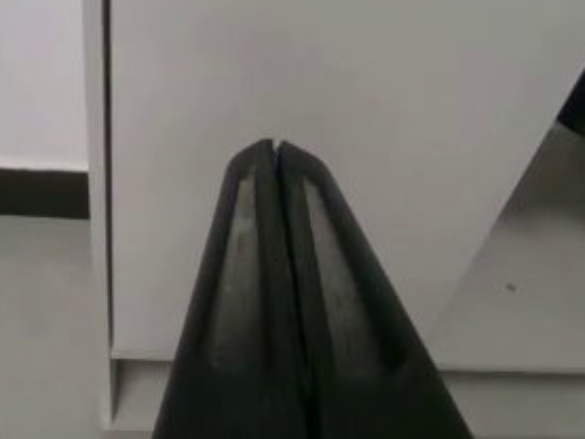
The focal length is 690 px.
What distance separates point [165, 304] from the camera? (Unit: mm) 450
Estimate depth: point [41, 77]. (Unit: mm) 626
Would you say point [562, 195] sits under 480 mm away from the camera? No.
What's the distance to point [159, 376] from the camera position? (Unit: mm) 637
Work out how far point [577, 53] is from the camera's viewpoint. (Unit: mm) 344
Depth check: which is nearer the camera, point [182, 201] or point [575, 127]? point [182, 201]
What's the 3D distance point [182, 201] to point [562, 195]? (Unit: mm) 472
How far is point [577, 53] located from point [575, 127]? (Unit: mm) 122
